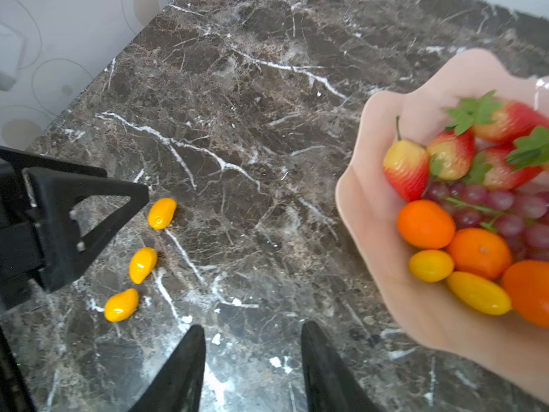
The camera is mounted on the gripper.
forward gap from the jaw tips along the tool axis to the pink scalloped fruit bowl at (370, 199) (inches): 5
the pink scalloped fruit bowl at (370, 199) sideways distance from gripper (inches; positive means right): 5
